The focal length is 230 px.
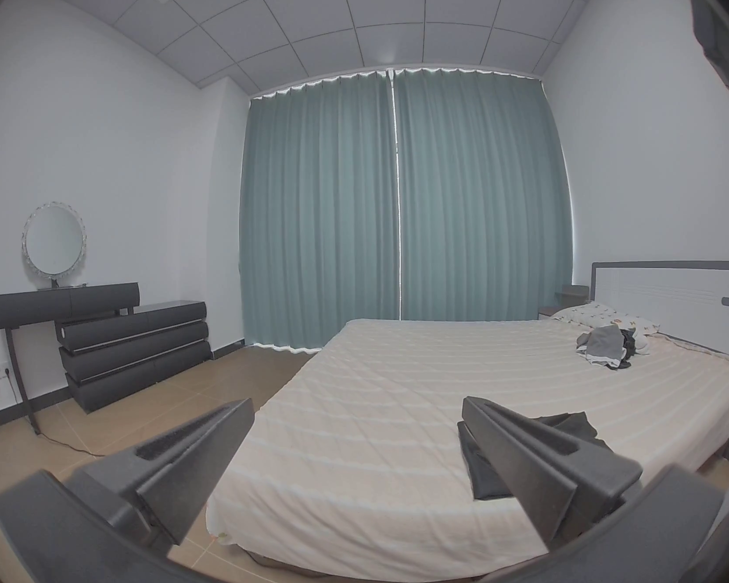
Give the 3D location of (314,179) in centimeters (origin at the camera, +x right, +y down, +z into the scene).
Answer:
(-47.1, -107.0, 200.2)

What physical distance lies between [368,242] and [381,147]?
2.987ft

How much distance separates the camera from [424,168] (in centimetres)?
185.2

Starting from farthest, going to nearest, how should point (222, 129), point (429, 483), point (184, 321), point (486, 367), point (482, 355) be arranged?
1. point (222, 129)
2. point (184, 321)
3. point (482, 355)
4. point (486, 367)
5. point (429, 483)

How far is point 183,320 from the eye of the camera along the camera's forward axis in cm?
154.7

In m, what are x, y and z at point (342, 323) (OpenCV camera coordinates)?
(-0.204, 0.302, 2.097)

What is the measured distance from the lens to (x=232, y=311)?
2098 mm

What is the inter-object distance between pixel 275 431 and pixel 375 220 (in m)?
1.812

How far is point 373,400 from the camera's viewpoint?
59.3 centimetres

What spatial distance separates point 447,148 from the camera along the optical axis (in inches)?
70.88

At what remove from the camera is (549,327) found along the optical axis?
4.167 ft

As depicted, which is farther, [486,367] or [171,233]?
[171,233]

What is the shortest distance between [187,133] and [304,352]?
8.240ft

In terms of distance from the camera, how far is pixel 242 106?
190.9 cm

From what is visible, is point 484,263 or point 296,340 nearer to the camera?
point 484,263

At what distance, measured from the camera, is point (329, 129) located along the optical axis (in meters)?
1.935

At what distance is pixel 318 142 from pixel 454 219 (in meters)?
1.489

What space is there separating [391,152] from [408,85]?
0.834m

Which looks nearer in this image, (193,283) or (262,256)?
(193,283)

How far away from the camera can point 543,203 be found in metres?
1.708

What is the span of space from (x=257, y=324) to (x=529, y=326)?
2.414m

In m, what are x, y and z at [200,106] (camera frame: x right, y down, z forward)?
(-1.667, -1.913, 1.593)

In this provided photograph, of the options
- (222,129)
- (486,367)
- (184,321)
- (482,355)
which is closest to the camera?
(486,367)
